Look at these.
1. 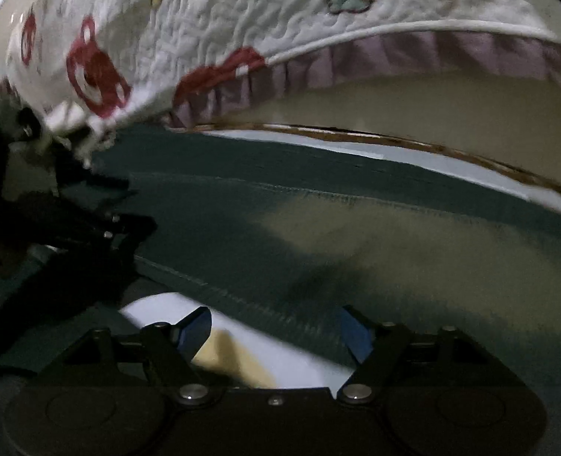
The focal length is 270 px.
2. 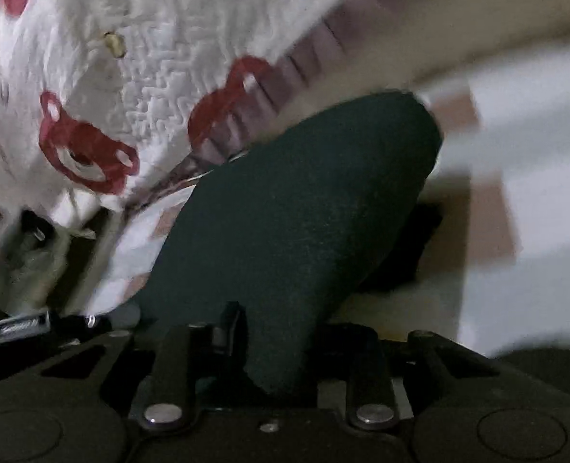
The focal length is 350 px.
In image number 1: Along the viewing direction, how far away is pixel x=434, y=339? approximately 0.082 metres
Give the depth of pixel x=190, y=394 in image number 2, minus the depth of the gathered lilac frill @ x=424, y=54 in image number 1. -0.142 metres
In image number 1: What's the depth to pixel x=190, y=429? approximately 0.042 metres
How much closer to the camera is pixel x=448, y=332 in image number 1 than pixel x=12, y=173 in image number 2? 0.604 metres
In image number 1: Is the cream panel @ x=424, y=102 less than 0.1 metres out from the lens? nope
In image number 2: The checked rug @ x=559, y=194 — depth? approximately 0.185 metres
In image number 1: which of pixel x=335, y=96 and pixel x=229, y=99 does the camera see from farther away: pixel x=229, y=99
